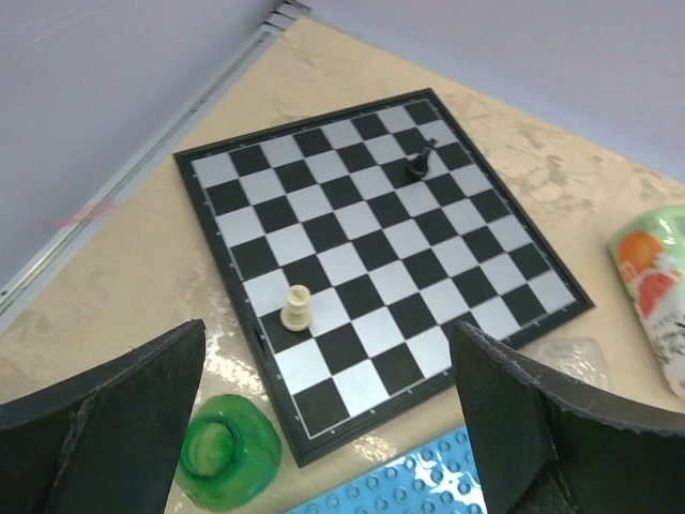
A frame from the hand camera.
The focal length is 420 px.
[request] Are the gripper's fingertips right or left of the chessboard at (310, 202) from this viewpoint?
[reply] right
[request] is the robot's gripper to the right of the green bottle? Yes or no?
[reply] yes
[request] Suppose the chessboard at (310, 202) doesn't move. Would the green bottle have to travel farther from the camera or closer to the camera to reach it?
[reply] farther
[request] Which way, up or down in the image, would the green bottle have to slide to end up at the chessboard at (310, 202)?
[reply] up
